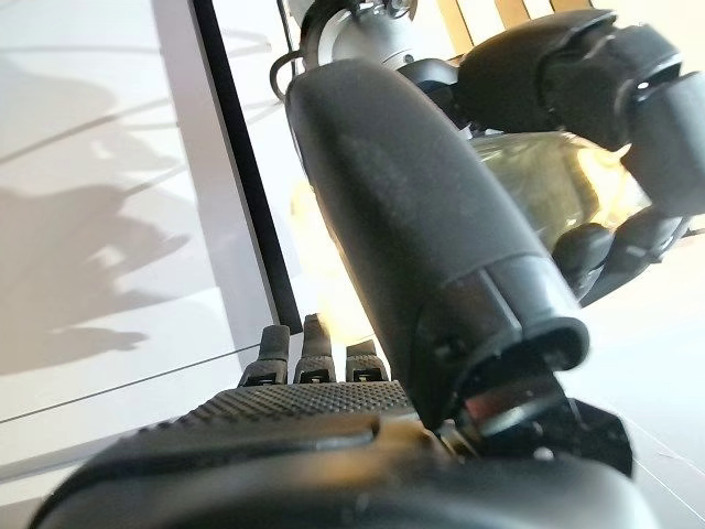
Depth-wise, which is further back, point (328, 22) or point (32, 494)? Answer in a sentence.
The farther one is point (32, 494).
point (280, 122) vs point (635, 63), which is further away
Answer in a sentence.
Point (280, 122) is further away.
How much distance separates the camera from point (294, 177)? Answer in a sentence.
I'd estimate 11.7in.
